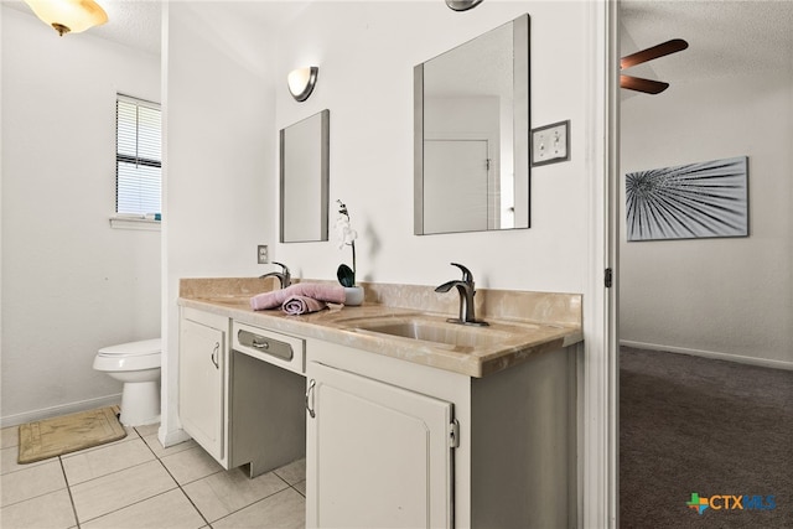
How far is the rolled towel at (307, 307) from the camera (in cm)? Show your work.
Edge pixels: (281, 309), (326, 303)
True size ~ 17.1 cm
Size in pixels = sqrt((326 - 281)**2 + (309 - 303)**2) = 45 px
Focal length ~ 390 px
Depth = focal length * true size / size in pixels = 390 * 17.1 / 45 = 148.2 cm
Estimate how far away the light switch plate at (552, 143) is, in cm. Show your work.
Edge pixels: (550, 124), (550, 164)
True size ~ 12.5 cm
Size in pixels = 164 - 124 = 40 px
Depth = focal length * true size / size in pixels = 390 * 12.5 / 40 = 121.9 cm
